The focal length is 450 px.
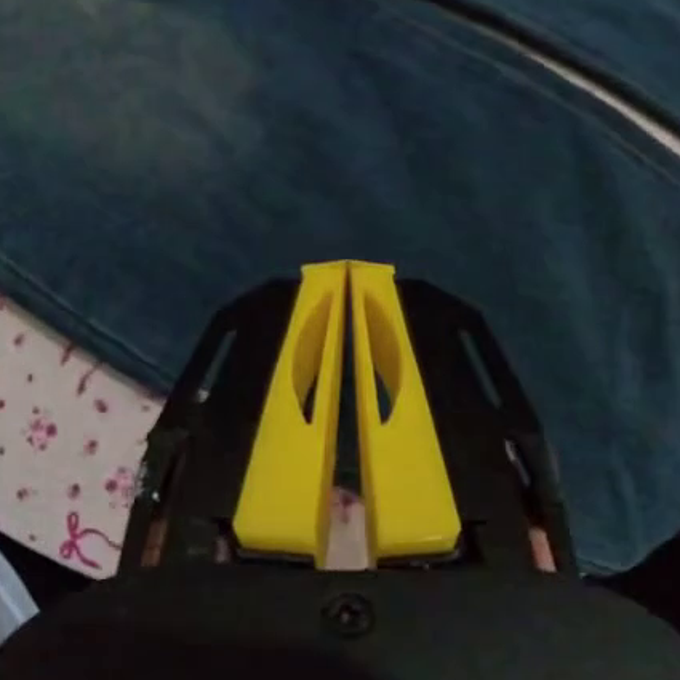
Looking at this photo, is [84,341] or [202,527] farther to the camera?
[84,341]

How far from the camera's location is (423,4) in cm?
22.2

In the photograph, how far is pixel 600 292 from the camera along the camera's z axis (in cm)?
21.2

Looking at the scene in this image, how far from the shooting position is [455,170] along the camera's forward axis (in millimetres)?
209

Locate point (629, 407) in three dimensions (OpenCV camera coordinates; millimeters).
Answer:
(152, 40, 208)

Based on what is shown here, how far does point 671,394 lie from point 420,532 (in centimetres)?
22.8

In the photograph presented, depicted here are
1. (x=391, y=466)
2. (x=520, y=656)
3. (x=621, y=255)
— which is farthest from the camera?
(x=621, y=255)

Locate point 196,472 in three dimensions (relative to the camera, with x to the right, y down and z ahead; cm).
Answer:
(-2.4, 2.2, 7.2)

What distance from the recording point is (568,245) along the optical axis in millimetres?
212

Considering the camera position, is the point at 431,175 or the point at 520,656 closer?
the point at 520,656

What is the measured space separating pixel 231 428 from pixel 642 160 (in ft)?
0.928

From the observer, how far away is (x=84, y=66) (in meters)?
0.190

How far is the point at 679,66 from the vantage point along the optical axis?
0.247 metres

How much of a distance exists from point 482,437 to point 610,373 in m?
0.175

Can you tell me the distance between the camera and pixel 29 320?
181 mm

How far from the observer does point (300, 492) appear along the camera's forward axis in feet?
0.229

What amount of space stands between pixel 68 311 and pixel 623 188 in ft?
0.989

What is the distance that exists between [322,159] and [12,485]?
0.703 ft

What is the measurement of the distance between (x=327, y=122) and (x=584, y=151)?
15.1 cm

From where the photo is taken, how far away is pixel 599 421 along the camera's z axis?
0.673 ft

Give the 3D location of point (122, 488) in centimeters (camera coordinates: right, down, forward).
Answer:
(-9.4, 6.7, 18.0)

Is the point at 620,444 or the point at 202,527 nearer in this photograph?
the point at 202,527

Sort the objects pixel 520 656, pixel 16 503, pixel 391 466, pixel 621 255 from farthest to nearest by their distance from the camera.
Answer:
pixel 621 255
pixel 16 503
pixel 391 466
pixel 520 656
